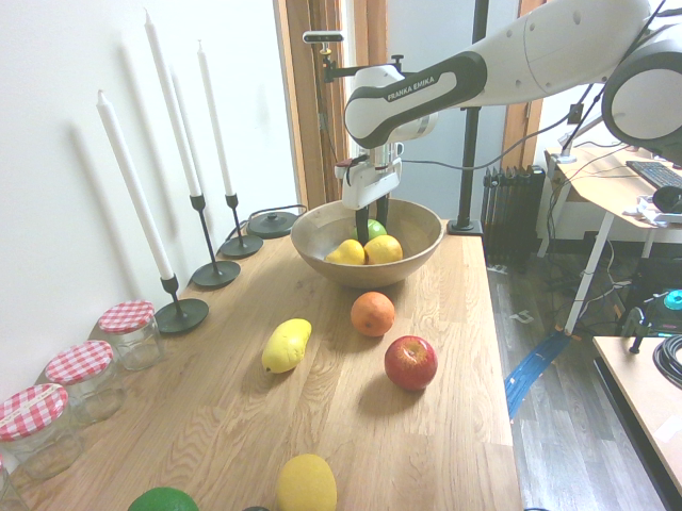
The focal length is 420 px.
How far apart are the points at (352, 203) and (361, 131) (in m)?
0.161
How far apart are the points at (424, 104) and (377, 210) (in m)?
0.358
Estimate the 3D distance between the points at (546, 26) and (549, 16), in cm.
1.1
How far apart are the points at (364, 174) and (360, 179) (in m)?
0.018
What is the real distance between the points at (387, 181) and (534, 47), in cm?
41.5
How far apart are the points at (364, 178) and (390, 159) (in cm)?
6.7
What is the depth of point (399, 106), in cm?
63.4
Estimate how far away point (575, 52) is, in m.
0.493
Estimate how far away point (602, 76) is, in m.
0.513
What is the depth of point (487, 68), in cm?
54.9
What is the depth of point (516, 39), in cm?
53.3
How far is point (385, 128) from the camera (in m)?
0.662
